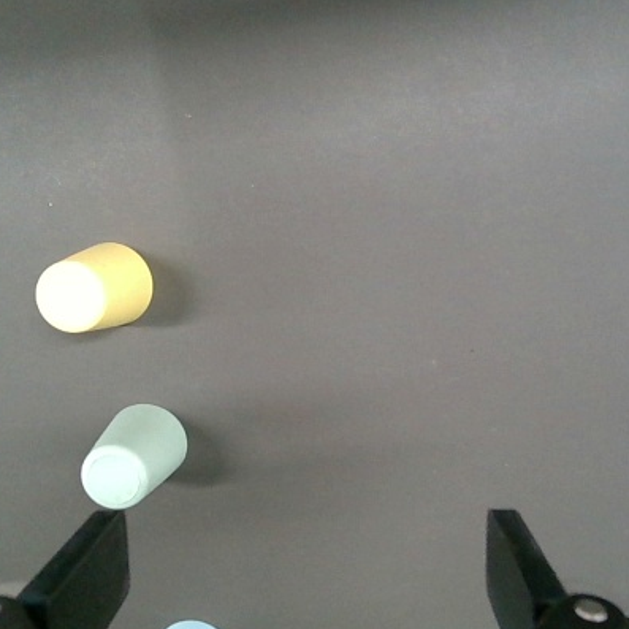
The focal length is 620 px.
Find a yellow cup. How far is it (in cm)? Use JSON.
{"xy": [97, 289], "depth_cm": 47.8}
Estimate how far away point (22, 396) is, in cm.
58.1
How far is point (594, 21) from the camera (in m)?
0.512
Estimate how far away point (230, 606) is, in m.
0.615
